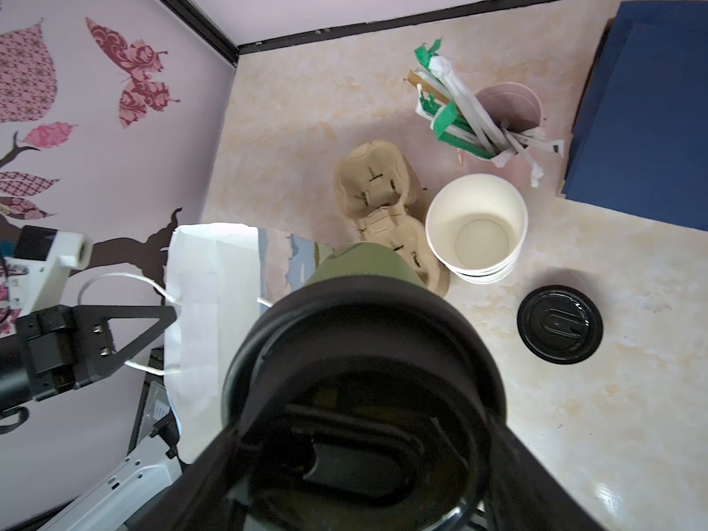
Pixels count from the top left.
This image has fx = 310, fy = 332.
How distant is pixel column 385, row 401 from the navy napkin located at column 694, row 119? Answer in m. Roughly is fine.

Best guess: 0.47 metres.

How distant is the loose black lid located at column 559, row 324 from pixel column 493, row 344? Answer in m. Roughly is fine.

Best guess: 0.09 metres.

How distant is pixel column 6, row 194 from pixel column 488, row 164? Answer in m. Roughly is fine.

Best guess: 0.75 metres.

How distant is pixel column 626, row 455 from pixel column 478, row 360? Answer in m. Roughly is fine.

Best guess: 0.43 metres.

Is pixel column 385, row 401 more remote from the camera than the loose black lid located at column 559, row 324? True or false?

false

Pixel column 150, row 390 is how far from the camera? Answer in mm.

Depth: 754 millimetres.

